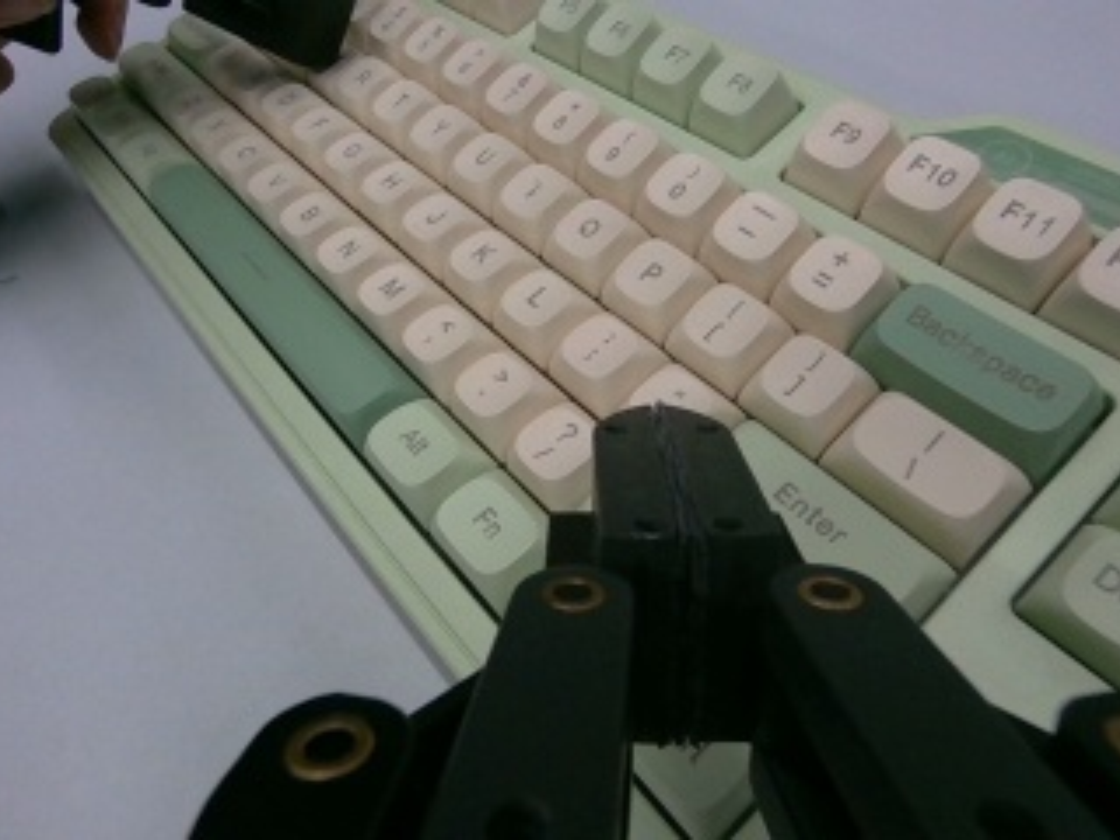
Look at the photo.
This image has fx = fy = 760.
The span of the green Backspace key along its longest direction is 3.6 centimeters.
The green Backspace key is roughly 1.7 centimeters across.
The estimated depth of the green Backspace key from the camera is 12.3 centimeters.
